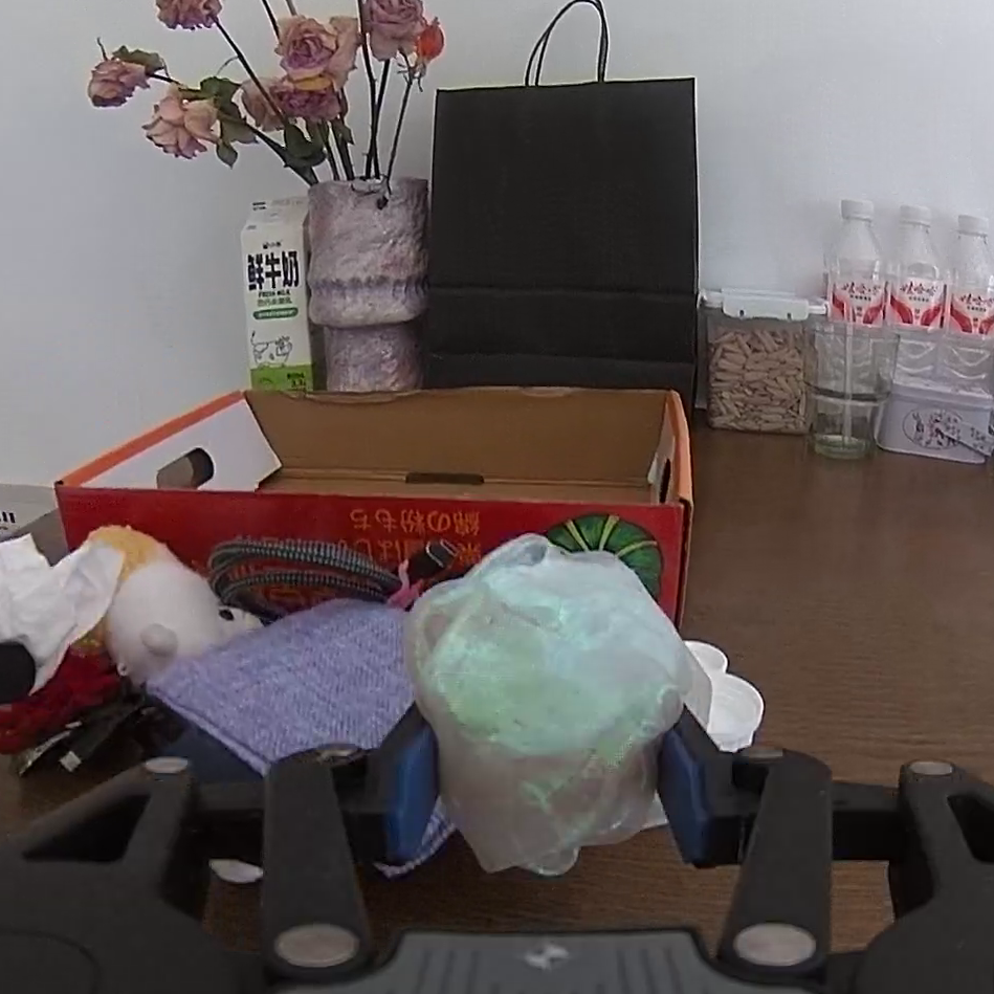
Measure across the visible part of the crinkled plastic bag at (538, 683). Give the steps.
True size ≈ 5.3 cm
Edge pixels: (470, 572), (632, 834)
Apparent size = √((632 − 470)² + (834 − 572)²) = 308 px
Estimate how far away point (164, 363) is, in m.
0.955
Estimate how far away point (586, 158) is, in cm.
65.8
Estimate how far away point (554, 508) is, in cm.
33.5
